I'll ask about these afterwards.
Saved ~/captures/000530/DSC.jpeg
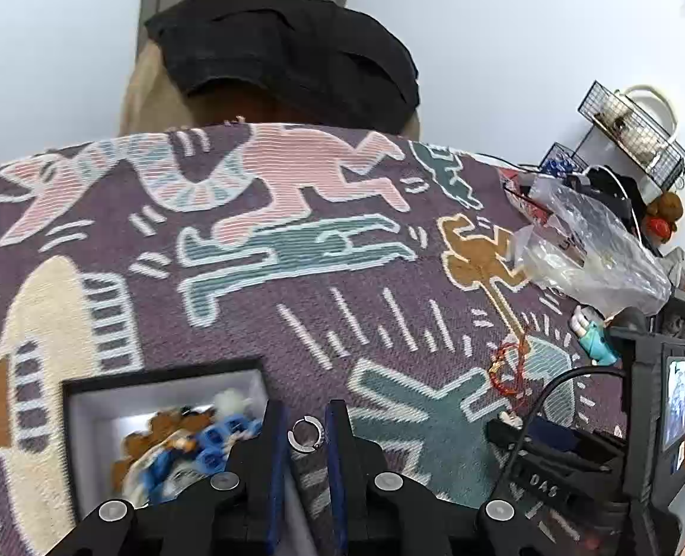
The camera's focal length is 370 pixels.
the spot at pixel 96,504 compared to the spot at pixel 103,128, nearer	spot at pixel 96,504
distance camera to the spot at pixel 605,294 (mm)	361
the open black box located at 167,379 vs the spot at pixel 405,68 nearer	open black box located at 167,379
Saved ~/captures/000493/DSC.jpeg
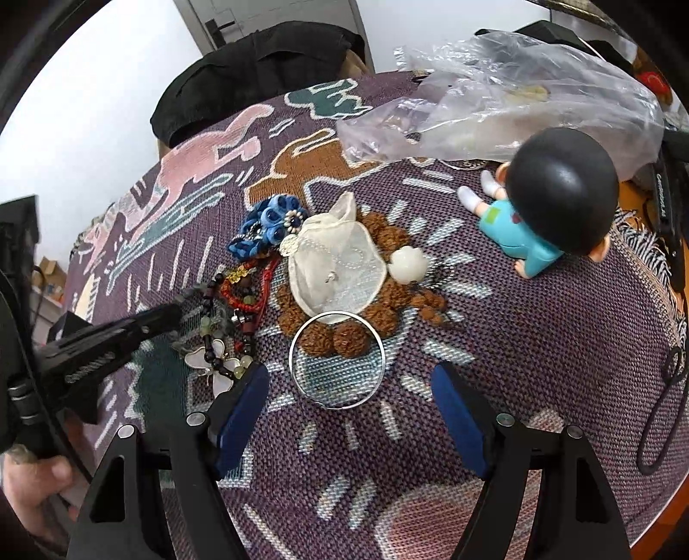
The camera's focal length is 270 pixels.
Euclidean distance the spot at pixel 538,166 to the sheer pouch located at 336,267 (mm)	114
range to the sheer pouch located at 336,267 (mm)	144
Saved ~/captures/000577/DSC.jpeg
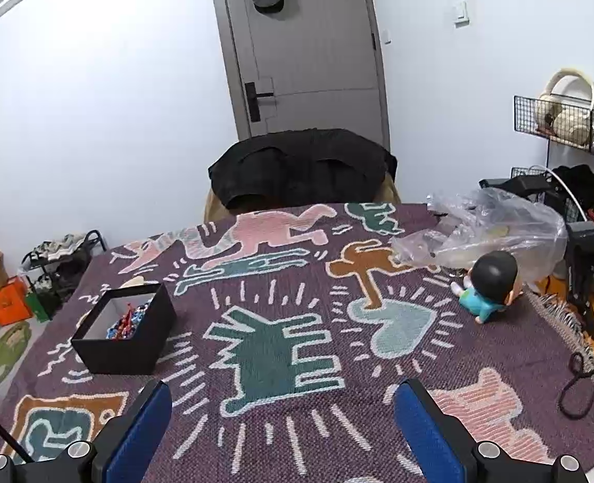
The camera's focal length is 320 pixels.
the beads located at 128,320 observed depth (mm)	363
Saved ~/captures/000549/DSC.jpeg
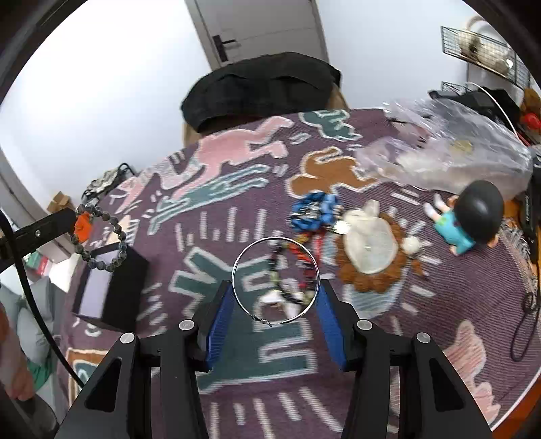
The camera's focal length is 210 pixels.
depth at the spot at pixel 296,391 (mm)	139
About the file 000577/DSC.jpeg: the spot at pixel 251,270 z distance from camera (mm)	510
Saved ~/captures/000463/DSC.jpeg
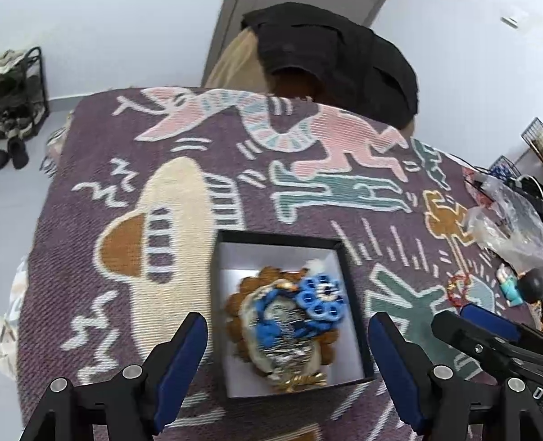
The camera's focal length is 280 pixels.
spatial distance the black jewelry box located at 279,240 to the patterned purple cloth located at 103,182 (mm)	190
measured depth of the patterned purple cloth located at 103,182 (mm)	245
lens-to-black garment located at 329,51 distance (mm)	514
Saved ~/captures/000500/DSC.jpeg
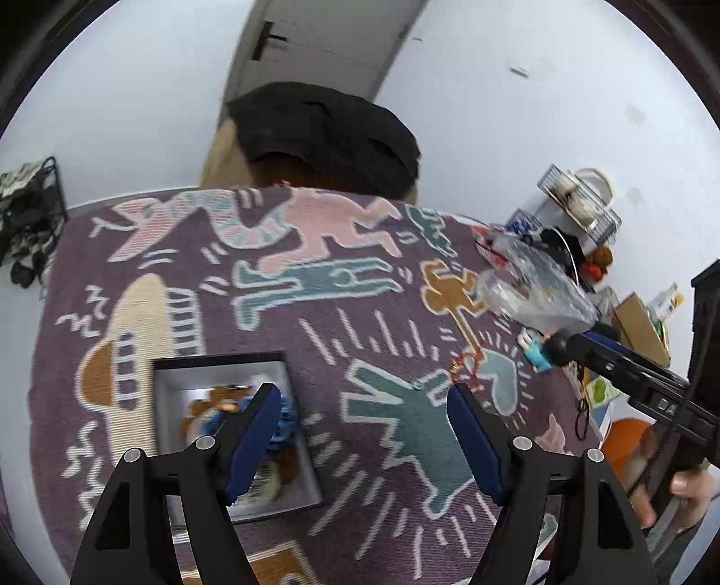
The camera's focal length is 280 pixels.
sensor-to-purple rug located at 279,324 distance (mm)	272
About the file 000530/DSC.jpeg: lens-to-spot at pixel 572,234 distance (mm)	430
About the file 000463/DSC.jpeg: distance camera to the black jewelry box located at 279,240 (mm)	208
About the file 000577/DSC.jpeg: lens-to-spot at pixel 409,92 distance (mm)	1441
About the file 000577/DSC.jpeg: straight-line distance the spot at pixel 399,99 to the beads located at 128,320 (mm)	1678
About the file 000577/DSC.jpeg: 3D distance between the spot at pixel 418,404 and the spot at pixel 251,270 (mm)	442
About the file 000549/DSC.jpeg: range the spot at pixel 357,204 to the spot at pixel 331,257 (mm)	82
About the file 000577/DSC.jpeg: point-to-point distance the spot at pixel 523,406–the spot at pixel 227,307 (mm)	386
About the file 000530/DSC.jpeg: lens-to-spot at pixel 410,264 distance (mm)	345
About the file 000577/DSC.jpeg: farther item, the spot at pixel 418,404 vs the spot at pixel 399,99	spot at pixel 399,99
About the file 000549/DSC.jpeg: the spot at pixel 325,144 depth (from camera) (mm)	340
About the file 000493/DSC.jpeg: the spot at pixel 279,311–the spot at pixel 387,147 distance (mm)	133
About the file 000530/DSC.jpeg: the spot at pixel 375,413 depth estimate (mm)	233
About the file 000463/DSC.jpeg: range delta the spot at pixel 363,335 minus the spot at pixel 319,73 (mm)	-343
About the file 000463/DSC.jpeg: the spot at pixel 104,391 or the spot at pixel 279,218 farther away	spot at pixel 279,218
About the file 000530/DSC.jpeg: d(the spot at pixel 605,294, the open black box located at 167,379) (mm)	455
